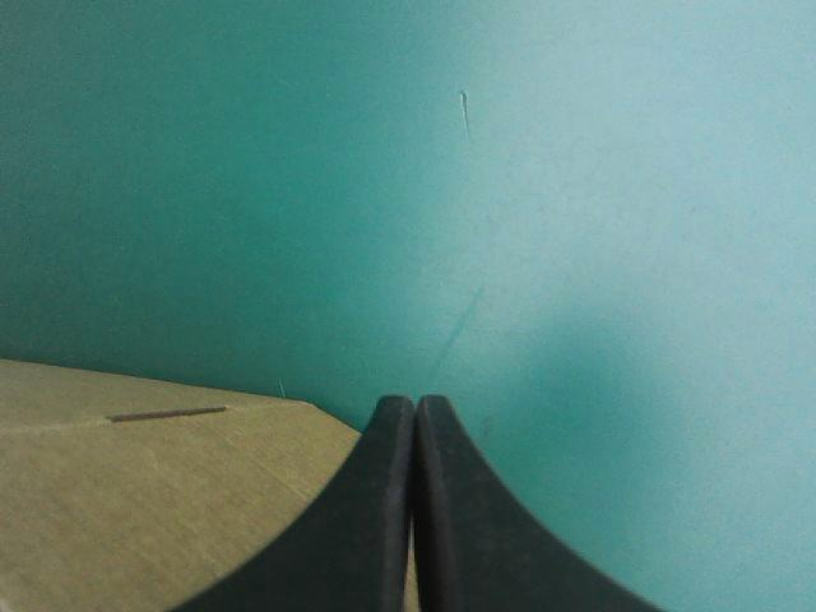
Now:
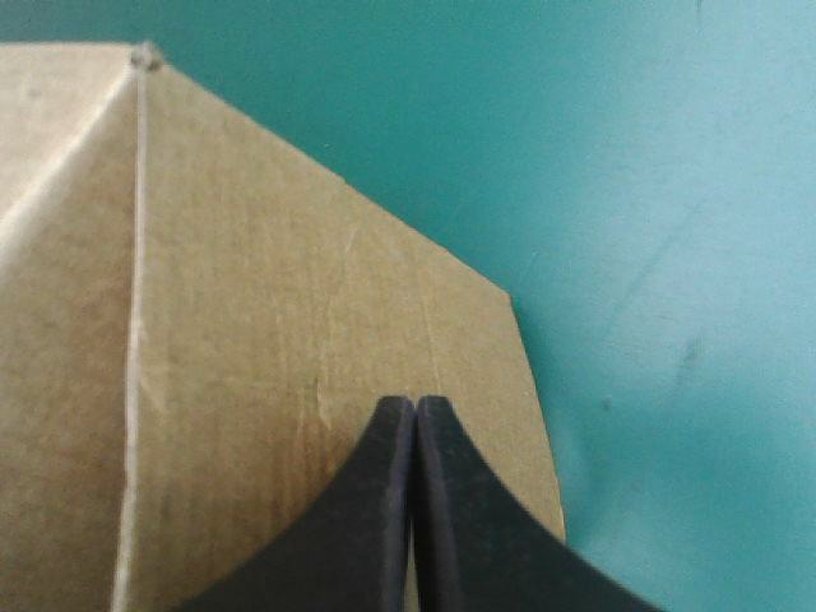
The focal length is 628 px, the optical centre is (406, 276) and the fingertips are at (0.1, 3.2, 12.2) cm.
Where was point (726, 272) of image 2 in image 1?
[508, 353]
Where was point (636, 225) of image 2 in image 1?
[428, 312]
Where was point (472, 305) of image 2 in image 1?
[290, 430]
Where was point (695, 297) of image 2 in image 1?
[486, 378]
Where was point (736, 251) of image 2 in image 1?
[514, 333]
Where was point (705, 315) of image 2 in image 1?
[496, 393]
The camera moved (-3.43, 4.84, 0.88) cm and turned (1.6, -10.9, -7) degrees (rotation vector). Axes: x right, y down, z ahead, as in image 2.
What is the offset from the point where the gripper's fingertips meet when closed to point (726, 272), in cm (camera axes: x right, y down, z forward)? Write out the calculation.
Same point in image 1: (508, 353)
Lens distortion: small
With the camera's turn undone = (508, 353) rotated by (-1.6, 10.9, 7) degrees = (624, 395)
Parallax in y = 395 - 272 = 123 px
Pixels from centre = 395 - 276 = 119 px
Depth = (focal length * move down - pixels from centre * move ahead) / parallax = (628 * 4.84 - 119 * 0.88) / 123 = (3039.52 - 104.72) / 123 = 2934.8 / 123 = 23.9 cm
Right of the camera ≈ 12.0 cm
Down from the camera ≈ -0.2 cm
Offset = (right, down, depth) - fingertips = (12.0, -0.2, 23.9) - (0.1, 3.2, 12.2) = (11.9, -3.4, 11.7) cm
Between the fingers? no
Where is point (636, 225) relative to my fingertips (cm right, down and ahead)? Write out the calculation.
Same point in image 1: (428, 312)
Lens distortion: small
With the camera's turn undone = (428, 312) rotated by (-1.6, 10.9, 7) degrees = (544, 341)
Parallax in y = 341 - 225 = 116 px
Pixels from centre = 341 - 276 = 65 px
Depth = (focal length * move down - pixels from centre * move ahead) / parallax = (628 * 4.84 - 65 * 0.88) / 116 = (3039.52 - 57.2) / 116 = 2982.32 / 116 = 25.7 cm
Right of the camera = (x - centre x) * depth / focal length = (636 - 406) * 25.7 / 628 = 9.4 cm
Down from the camera = (y - centre y) * depth / focal length = (225 - 276) * 25.7 / 628 = -2.1 cm
Offset = (right, down, depth) - fingertips = (9.4, -2.1, 25.7) - (0.1, 3.2, 12.2) = (9.3, -5.3, 13.5) cm
Between the fingers? no
